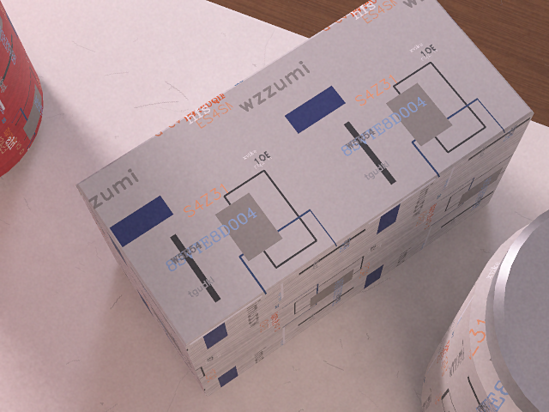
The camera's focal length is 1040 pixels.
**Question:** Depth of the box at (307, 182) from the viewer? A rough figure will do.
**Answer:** around 12 in

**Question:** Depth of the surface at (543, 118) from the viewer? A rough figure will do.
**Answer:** around 47 in

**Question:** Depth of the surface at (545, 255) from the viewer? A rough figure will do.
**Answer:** around 9 in

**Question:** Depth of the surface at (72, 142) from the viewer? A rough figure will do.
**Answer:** around 15 in

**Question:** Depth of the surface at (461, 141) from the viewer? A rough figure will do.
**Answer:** around 12 in

